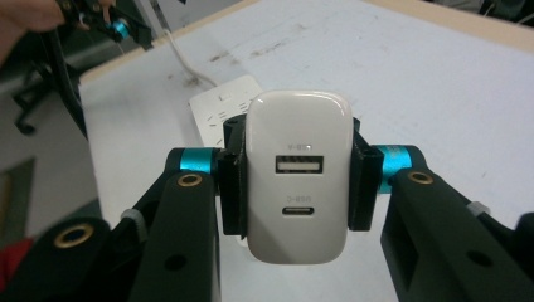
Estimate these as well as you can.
Question: Can you tell how far the strip at (217, 110) is from the camera (millimeters)?
Answer: 317 millimeters

Question: I'm curious how long the white USB charger is. Measure in millimeters.
Answer: 60 millimeters

